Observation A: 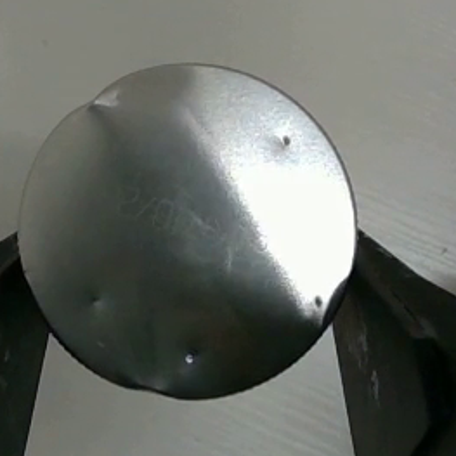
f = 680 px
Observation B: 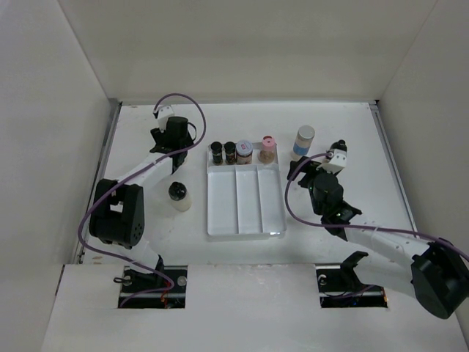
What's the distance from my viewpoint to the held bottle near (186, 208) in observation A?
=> 11.0 centimeters.
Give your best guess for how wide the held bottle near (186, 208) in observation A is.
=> 5.5 centimeters.
